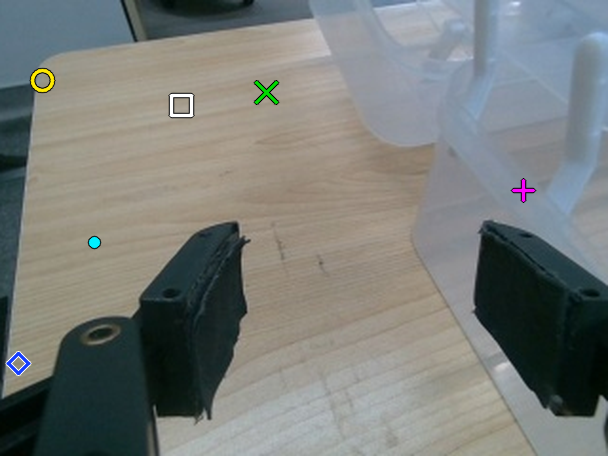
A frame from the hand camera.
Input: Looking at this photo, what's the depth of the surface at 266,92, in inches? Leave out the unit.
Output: 14.1
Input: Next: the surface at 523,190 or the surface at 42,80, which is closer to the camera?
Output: surface at 523,190
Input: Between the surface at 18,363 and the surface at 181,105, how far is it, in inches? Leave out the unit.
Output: 8.7
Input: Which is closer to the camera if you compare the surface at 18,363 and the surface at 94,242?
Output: surface at 18,363
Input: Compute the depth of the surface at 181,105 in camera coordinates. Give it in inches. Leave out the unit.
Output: 13.6
